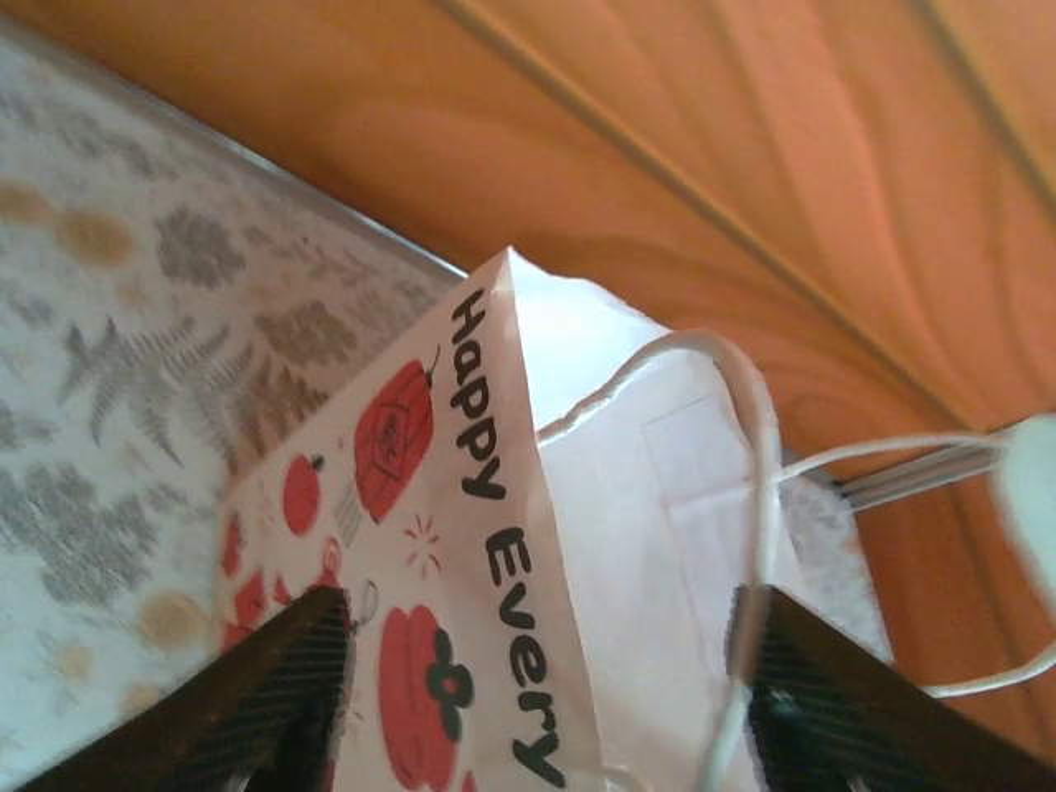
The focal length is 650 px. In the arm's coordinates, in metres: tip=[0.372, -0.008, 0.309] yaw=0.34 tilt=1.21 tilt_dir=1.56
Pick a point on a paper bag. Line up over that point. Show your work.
Paper bag: pixel (405, 499)
Going straight down, the gripper lands at: (89, 766)
Gap right in the picture: about 0.033 m
Gap up in the picture: about 0.068 m
Picture right, in the arm's axes = (cos(yaw), sin(yaw)) = (cos(0.34), sin(0.34)) = (0.943, 0.333)
Picture up, in the arm's axes = (-sin(yaw), cos(yaw)) = (-0.333, 0.943)
Move = gap right * picture right + gap up * picture up = 0.033 * (0.943, 0.333) + 0.068 * (-0.333, 0.943) = (0.008, 0.075) m
Goal = tip + move = (0.372, -0.008) + (0.008, 0.075) = (0.380, 0.067) m
Distance to move = sqrt(0.008^2 + 0.075^2) = 0.075 m
Lined up before moving (within 0.02 m)? 0.075 >= 0.02, so no
